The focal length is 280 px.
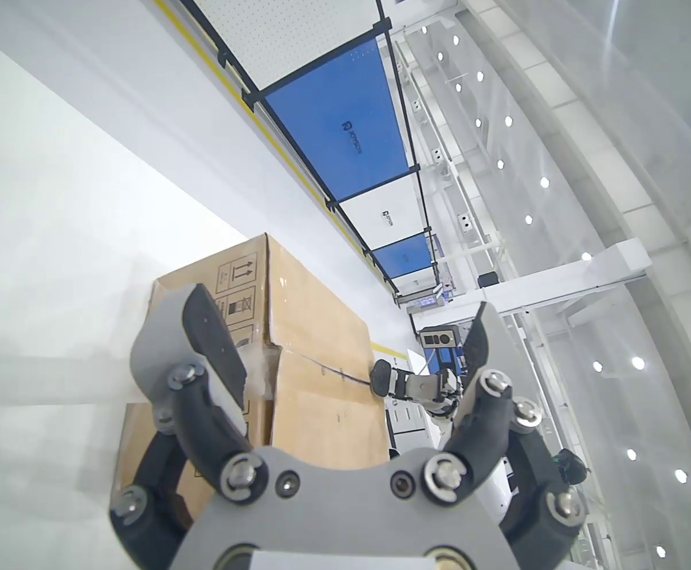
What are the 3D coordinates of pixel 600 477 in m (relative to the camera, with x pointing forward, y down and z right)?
(4.874, 3.858, 5.101)

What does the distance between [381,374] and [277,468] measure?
408mm

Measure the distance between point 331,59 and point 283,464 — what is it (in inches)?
97.73

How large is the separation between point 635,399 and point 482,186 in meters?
5.582

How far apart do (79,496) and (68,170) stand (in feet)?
1.008

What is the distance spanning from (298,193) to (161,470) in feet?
8.437

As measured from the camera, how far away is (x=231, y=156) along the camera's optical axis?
1.645 metres

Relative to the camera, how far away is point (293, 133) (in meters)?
2.368

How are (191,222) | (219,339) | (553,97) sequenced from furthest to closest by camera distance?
(553,97) > (191,222) > (219,339)

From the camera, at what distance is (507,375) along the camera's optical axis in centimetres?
8.3

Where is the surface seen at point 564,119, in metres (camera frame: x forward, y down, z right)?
(4.882, -3.111, 4.095)

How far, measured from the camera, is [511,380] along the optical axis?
3.22 inches

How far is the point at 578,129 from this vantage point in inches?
186.86

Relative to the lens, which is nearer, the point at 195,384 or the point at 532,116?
the point at 195,384

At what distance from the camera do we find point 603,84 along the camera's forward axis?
4256 mm

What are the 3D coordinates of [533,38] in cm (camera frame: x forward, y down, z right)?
(538.8, -523.3, 397.2)

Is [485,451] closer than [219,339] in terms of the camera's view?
Yes

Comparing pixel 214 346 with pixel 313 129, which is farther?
pixel 313 129

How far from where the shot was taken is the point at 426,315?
619.5 centimetres

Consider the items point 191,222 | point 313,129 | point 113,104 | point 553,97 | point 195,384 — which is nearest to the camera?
point 195,384

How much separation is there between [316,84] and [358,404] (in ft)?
7.839

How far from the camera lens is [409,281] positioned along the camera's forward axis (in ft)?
17.816

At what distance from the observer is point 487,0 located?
6.105 metres
